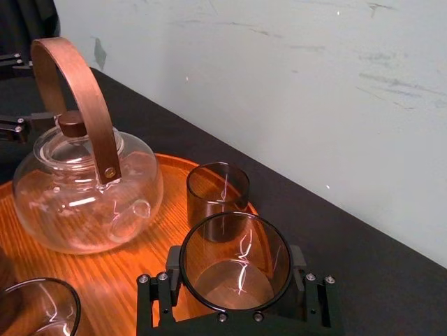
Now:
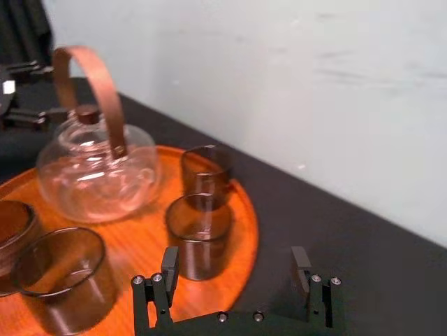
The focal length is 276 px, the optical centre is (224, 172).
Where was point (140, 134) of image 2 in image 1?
[139, 146]
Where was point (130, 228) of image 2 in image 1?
[123, 261]
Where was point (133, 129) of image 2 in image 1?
[130, 141]
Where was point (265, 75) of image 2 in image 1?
[291, 77]
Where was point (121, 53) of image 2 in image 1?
[128, 43]
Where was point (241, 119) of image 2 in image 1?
[259, 125]
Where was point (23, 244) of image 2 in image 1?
out of view
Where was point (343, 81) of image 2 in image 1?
[392, 90]
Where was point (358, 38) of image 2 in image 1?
[419, 35]
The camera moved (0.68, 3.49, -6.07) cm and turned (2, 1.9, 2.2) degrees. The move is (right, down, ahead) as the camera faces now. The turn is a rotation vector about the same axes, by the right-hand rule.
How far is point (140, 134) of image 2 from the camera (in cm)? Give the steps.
Same point in image 1: (139, 146)
Lens distortion: small
Without the rotation = (139, 146) rotated by (-2, -1.9, -2.2) degrees = (128, 159)
Shift in y = 159 - 134 = 25 px
Pixels from centre = 159 - 172 = -13 px
Depth = (focal length * move down - pixels from centre * move ahead) / shift = (276 * 3.49 - (-13) * (-6.07)) / 25 = (963.24 - 78.91) / 25 = 884.33 / 25 = 35.4 cm
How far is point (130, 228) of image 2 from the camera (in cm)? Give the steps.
Same point in image 1: (123, 261)
Lens distortion: small
Without the rotation = (123, 261) rotated by (-2, -1.9, -2.2) degrees = (115, 277)
Shift in y = 277 - 228 = 49 px
Pixels from centre = 277 - 172 = 105 px
Depth = (focal length * move down - pixels from centre * move ahead) / shift = (276 * 3.49 - 105 * (-6.07)) / 49 = (963.24 - (-637.35)) / 49 = 1600.59 / 49 = 32.7 cm
